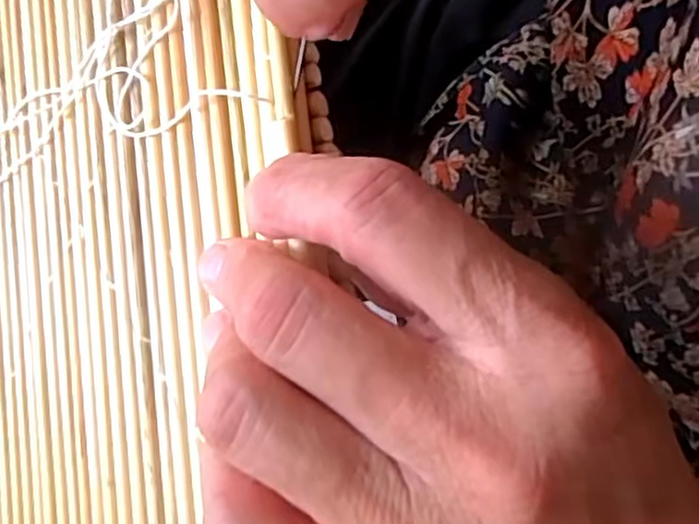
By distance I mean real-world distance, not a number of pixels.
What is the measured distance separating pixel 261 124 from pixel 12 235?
0.375ft

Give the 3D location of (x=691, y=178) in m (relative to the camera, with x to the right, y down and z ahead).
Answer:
(0.089, -0.023, 0.194)

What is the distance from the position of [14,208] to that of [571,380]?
0.189m

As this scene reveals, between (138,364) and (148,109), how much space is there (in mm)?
77

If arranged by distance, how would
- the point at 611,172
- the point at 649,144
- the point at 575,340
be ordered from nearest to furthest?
the point at 575,340 → the point at 649,144 → the point at 611,172

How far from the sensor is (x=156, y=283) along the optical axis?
196 mm

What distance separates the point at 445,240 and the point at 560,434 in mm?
38

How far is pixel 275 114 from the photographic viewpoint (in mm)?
171

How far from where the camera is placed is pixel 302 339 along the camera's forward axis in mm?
131

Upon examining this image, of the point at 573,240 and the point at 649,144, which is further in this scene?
the point at 573,240

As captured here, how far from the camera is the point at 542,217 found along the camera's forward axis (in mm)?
285

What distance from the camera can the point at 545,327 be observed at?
0.426ft

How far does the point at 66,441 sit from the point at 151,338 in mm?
54

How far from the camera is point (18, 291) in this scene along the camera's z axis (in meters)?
0.229

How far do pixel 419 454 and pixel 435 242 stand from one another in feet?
0.126

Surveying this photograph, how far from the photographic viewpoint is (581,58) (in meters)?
0.246

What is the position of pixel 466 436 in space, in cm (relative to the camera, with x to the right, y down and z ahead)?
(2.0, 3.0, 12.8)

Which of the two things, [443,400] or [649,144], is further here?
[649,144]

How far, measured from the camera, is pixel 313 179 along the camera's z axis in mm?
141

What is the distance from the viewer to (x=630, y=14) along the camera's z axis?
228 mm

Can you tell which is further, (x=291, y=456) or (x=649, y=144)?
(x=649, y=144)

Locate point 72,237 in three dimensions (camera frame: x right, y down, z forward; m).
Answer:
(-0.091, -0.008, 0.215)

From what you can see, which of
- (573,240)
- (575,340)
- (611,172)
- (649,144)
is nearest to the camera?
(575,340)
